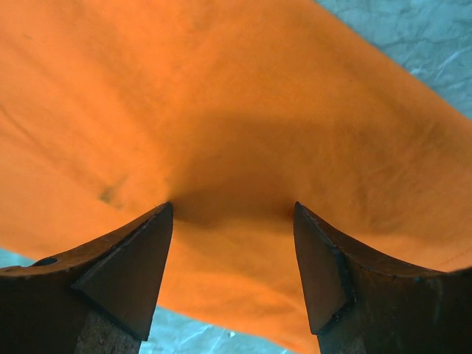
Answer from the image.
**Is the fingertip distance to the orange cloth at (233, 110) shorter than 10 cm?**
yes

